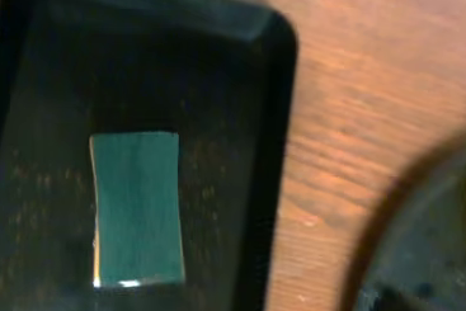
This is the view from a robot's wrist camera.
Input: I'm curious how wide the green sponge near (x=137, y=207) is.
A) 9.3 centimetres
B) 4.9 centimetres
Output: B
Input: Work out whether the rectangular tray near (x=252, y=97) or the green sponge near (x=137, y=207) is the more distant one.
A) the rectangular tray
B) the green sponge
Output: A
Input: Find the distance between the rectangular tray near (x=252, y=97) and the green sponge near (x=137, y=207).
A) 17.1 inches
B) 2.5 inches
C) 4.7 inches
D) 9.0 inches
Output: C
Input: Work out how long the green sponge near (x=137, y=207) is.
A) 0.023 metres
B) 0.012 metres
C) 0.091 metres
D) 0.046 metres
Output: C
